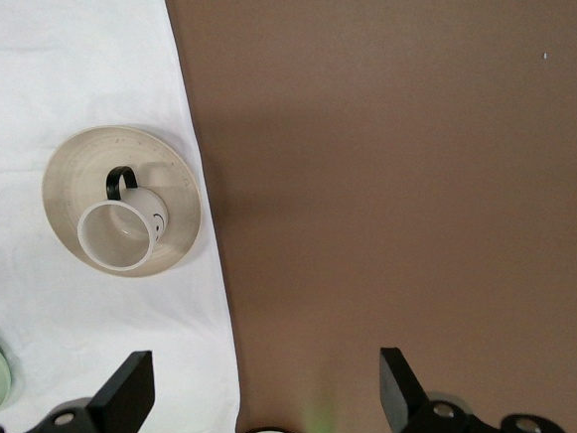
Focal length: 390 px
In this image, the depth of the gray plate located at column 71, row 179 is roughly 54.7 centimetres.
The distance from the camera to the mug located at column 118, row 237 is 57.3 centimetres.
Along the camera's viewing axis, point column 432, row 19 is 48.6 centimetres out.
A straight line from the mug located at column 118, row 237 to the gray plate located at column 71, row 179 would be 10.6 centimetres long.
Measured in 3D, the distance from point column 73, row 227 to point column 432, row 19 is 57.5 centimetres.
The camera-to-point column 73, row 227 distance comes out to 56.8 centimetres.
